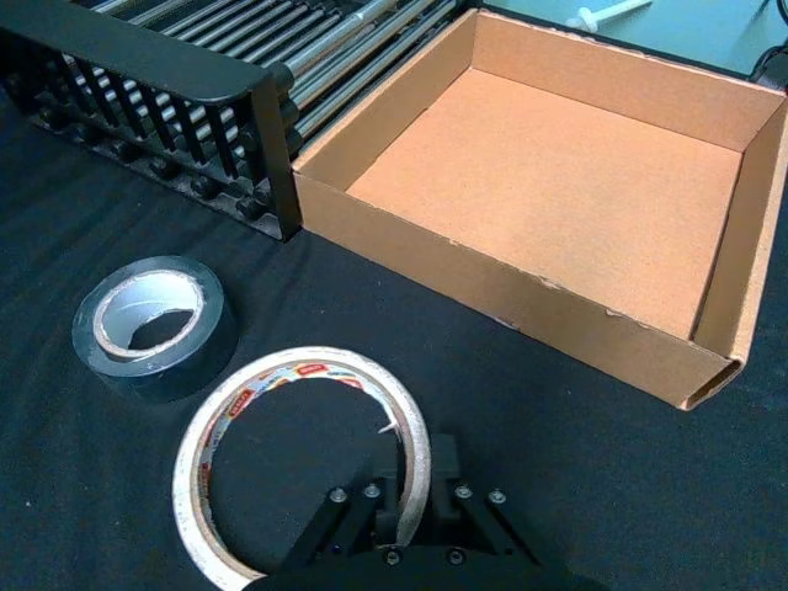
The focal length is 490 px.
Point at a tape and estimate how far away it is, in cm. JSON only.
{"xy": [154, 286], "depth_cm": 21.2}
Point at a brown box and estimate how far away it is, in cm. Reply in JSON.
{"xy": [581, 187], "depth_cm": 27.6}
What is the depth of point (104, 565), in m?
0.162
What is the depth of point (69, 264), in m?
0.242
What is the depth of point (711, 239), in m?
0.252
